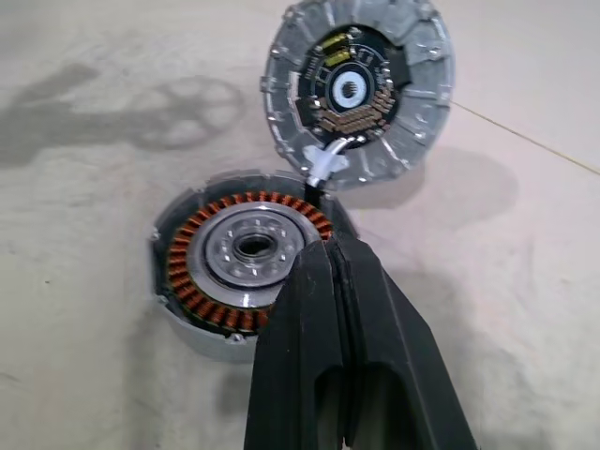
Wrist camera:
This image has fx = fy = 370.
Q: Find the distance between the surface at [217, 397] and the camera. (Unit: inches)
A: 6 in
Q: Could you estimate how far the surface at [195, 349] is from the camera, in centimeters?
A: 15 cm
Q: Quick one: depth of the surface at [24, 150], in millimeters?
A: 242 mm
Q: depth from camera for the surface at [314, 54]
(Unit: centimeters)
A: 17 cm
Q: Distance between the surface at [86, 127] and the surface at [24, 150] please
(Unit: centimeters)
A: 4 cm
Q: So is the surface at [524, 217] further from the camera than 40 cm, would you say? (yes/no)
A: no
